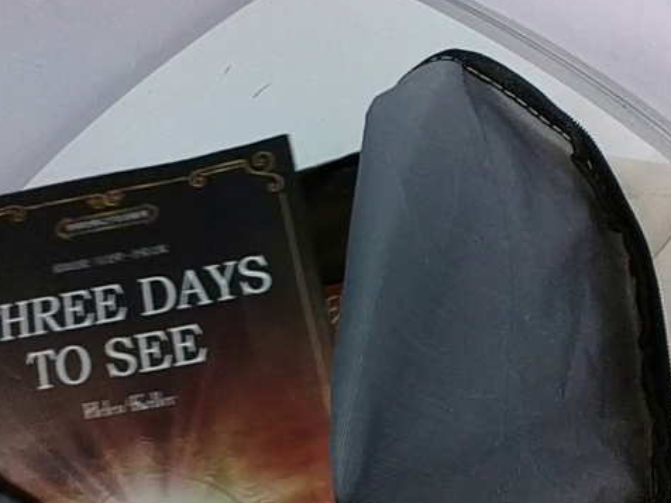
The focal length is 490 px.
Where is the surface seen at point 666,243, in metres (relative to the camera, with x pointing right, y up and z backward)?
(0.228, 0.009, -0.283)

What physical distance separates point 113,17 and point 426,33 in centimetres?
33.8

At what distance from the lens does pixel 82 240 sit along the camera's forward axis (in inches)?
6.33

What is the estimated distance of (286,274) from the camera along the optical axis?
0.164m

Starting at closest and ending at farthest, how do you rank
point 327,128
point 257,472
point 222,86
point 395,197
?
point 257,472, point 395,197, point 327,128, point 222,86

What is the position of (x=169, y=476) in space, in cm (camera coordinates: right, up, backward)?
(-5.4, -7.2, -13.9)

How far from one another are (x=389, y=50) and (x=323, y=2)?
12.6cm

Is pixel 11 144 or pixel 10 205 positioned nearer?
pixel 10 205

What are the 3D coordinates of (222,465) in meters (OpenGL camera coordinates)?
(-0.037, -0.068, -0.141)

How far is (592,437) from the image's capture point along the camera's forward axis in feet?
0.580

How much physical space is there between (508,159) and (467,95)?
0.112 feet

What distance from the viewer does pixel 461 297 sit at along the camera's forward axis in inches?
6.99

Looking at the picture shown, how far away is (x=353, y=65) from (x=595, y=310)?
328 millimetres

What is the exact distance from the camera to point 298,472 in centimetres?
14.2

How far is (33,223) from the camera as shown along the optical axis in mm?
160

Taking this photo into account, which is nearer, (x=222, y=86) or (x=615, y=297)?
(x=615, y=297)

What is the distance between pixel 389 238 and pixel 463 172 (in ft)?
0.149

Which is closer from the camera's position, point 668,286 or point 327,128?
point 668,286

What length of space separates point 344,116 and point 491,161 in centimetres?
23.0

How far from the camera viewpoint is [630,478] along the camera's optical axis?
0.559 ft

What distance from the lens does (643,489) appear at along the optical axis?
0.168 meters

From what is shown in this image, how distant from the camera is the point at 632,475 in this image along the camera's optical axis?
17.1 cm

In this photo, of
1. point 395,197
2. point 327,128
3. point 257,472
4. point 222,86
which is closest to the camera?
point 257,472
